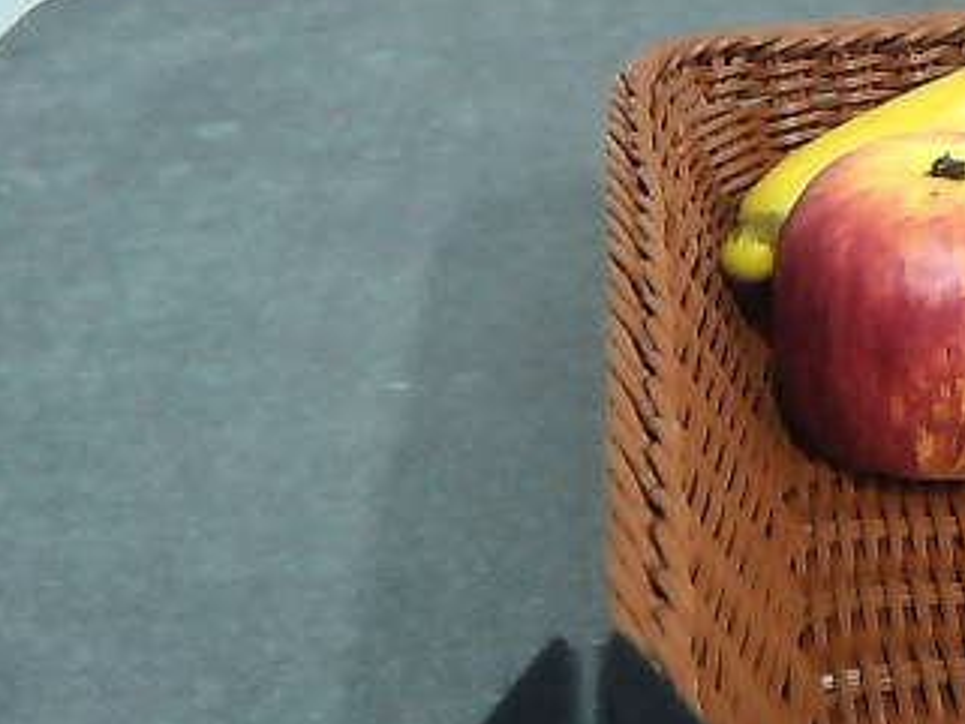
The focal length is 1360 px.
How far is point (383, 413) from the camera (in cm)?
36.1
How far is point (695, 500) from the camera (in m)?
0.24
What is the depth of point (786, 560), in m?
0.28
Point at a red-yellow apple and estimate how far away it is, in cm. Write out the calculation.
Location: (939, 256)
Opposite edges: (940, 133), (940, 476)
Size in pixels = 476 - 133 = 343 px
True size ≈ 7.3 cm
Depth = focal length · true size / size in pixels = 1360 · 7.3 / 343 = 28.9 cm
